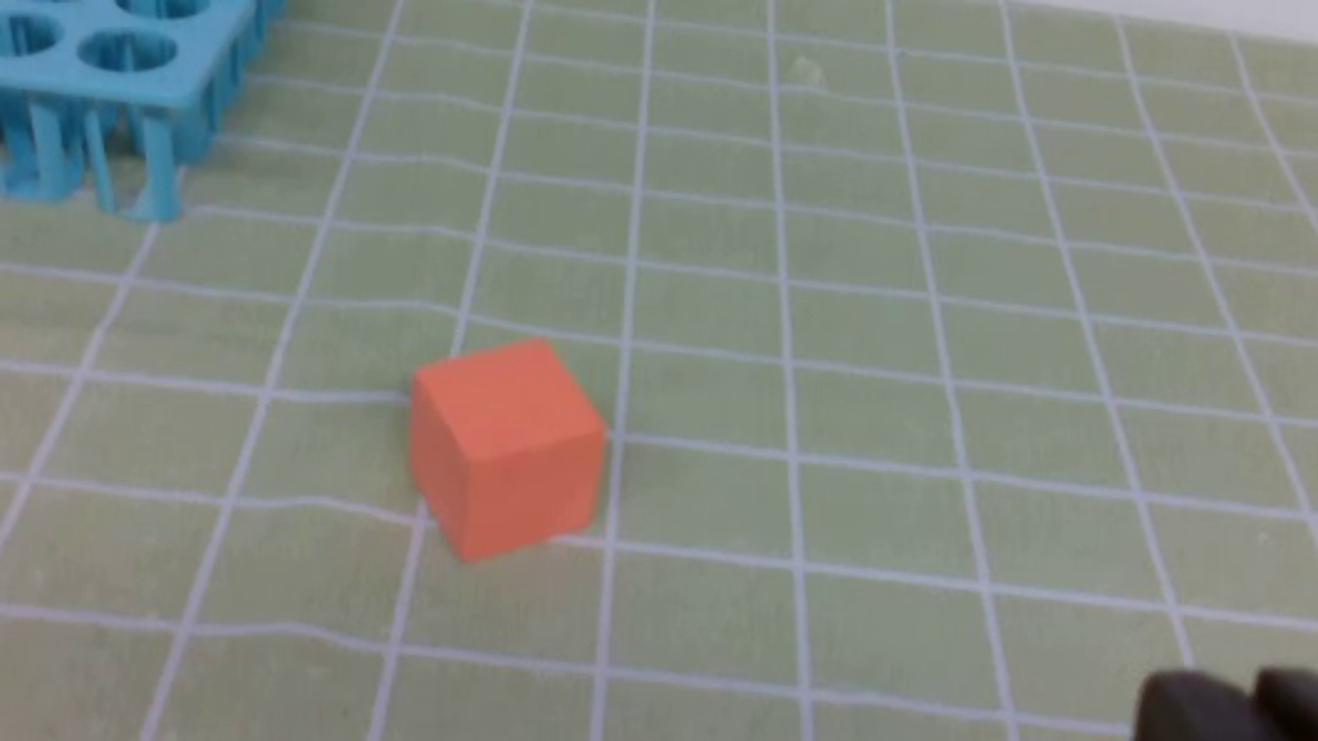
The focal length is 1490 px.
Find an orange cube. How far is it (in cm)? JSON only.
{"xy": [509, 432], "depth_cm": 34.8}
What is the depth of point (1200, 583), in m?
0.390
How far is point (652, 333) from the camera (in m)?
0.439
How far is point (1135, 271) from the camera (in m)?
0.494
